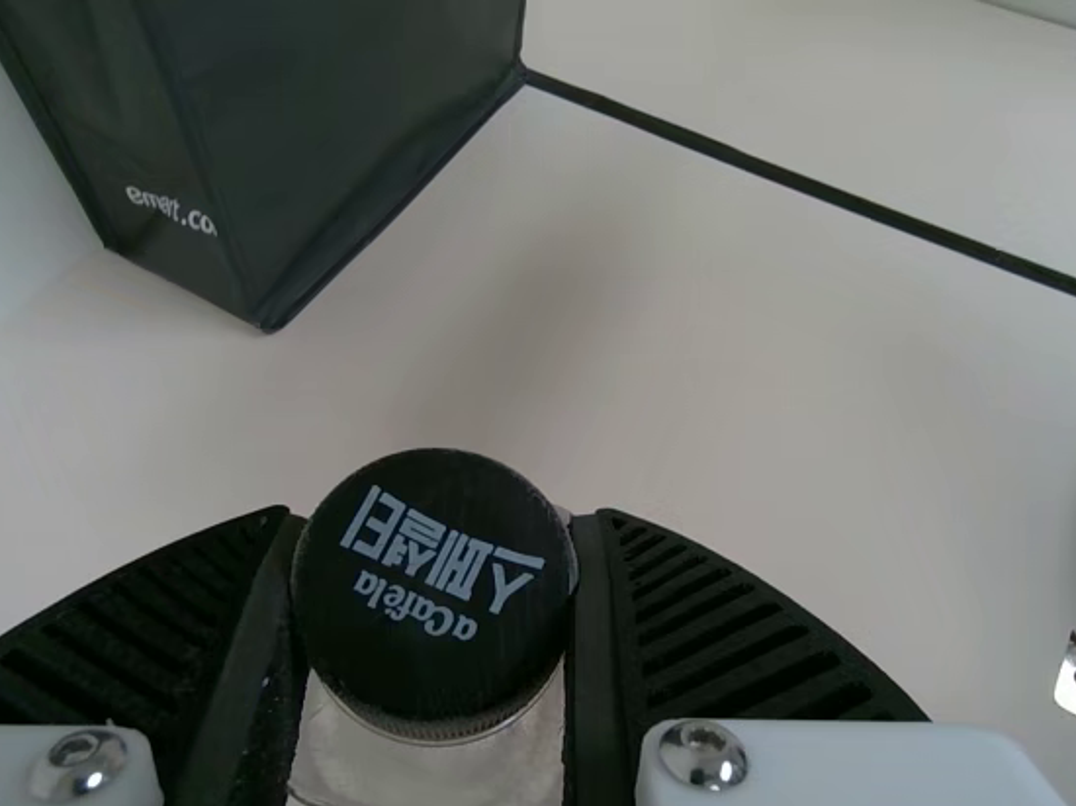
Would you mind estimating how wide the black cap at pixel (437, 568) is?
Somewhere near 0.038m.

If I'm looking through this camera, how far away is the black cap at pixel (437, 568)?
Around 0.105m.

